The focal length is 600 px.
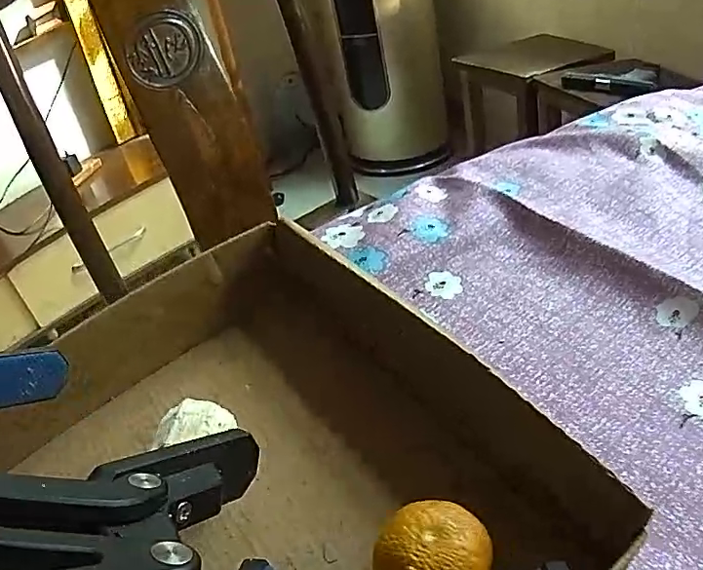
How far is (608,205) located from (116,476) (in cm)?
28.7

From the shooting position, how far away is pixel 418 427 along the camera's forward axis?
0.207 m

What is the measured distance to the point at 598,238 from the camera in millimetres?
280

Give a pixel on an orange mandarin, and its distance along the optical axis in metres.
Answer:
[432, 557], 0.144 metres

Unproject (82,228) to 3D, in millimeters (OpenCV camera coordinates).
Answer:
(-319, -80, 665)

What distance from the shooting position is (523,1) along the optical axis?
159.0cm

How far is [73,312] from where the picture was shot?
5.256ft

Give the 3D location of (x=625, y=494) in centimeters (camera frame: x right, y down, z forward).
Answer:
(7.3, 5.4, 14.0)

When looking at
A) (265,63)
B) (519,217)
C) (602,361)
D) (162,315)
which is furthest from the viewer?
(265,63)

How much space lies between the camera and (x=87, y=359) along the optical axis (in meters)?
0.242

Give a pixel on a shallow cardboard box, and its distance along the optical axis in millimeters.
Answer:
(479, 370), 182 millimeters

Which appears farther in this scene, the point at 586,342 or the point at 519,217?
the point at 519,217

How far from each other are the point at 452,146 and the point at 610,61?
29.62 inches

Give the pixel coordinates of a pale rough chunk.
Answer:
(198, 421)

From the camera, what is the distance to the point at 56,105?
173.2 cm

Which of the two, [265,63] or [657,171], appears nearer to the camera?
[657,171]

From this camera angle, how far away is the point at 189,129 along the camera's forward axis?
0.713 metres

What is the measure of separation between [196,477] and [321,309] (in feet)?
0.457

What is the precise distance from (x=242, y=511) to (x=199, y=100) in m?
0.624

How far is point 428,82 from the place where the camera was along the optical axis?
1.868 m
